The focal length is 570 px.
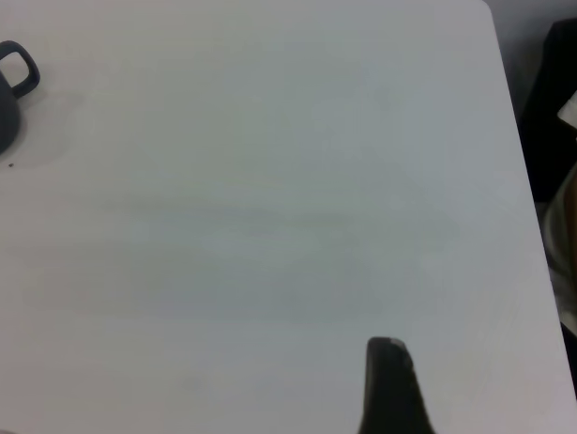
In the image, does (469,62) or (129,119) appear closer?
(129,119)

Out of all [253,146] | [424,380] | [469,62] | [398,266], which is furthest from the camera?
[469,62]

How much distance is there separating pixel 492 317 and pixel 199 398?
25.9 centimetres

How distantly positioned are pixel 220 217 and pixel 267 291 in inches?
3.41

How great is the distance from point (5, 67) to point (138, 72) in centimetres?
13.8

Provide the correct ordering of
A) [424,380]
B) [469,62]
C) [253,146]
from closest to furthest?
[424,380]
[253,146]
[469,62]

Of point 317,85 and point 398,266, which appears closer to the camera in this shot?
point 398,266

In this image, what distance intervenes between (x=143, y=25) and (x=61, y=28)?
0.090 m

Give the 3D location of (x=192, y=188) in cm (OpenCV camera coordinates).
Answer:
(-9.2, -2.8, 54.8)

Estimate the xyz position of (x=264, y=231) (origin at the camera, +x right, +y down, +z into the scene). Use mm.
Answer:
(-23, 14, 530)

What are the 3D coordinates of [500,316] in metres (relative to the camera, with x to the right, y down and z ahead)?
(0.185, 0.087, 0.504)

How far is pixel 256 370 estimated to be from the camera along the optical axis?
46.2 centimetres

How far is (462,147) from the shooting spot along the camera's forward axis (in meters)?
0.600

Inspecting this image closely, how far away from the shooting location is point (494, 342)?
49.1cm

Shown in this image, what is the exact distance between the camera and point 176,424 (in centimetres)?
43.6

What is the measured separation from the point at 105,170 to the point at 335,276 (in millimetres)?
243

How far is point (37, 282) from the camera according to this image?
0.487 meters

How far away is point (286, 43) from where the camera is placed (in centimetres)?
65.9

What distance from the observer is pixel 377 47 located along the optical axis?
0.667 m

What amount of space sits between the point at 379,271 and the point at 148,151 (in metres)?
0.253

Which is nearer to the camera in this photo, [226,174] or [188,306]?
[188,306]

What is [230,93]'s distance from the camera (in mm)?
614

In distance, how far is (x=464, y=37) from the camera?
687mm
